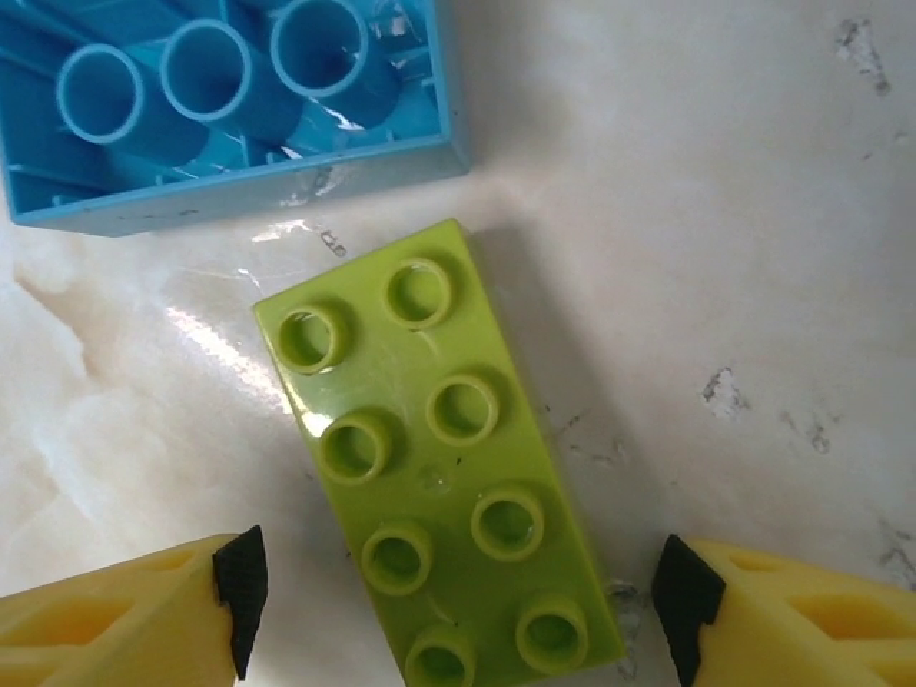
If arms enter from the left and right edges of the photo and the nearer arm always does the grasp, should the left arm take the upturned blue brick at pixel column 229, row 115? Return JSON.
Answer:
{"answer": "yes"}
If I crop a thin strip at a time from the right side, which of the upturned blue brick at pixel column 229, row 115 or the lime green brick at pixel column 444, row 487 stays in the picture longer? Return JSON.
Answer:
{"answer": "the upturned blue brick"}
